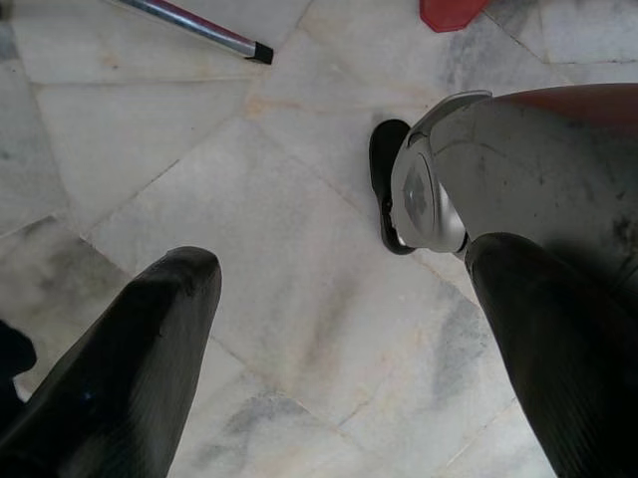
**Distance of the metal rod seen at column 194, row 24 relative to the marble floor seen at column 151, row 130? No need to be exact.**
7 in

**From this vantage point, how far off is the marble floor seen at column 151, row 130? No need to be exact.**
23 in

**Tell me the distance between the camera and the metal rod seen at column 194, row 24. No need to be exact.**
18 in

